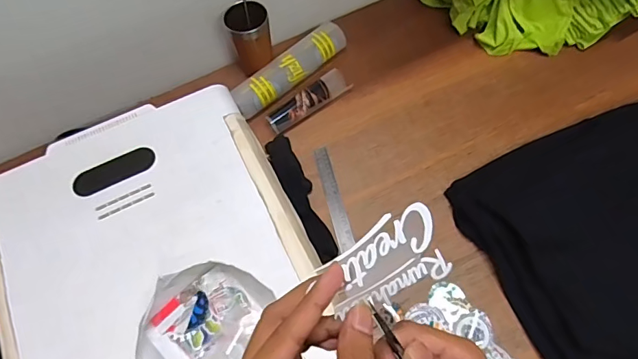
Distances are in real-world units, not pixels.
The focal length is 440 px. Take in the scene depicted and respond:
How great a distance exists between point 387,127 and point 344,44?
0.222 m

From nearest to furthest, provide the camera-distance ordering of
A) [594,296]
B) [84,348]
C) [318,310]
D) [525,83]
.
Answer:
[318,310] < [84,348] < [594,296] < [525,83]

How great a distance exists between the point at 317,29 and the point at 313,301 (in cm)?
77.2

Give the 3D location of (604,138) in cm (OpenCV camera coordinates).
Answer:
(51.6, -7.4, 79.6)

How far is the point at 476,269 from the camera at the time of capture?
734 millimetres

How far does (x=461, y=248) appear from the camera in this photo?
75.8 cm

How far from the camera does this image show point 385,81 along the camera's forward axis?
0.918m

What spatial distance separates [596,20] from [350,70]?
49.8 centimetres

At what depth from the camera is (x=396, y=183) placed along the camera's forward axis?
0.805 meters

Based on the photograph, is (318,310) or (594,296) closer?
(318,310)

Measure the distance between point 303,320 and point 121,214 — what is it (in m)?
0.468

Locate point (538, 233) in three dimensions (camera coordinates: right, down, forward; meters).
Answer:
(0.349, 0.086, 0.703)

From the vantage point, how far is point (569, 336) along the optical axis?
654mm

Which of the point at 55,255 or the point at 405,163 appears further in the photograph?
the point at 405,163

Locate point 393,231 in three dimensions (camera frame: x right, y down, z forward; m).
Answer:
(0.043, 0.030, 0.254)

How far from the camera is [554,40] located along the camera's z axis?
0.899 m

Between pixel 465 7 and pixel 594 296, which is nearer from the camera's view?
pixel 594 296

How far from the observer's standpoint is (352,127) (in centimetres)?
85.7

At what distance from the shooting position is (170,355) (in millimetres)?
520

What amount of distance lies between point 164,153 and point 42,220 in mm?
189

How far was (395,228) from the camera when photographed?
253 mm

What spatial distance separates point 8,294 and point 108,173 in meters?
0.199

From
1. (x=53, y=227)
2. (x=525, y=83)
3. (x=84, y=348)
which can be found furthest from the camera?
(x=525, y=83)
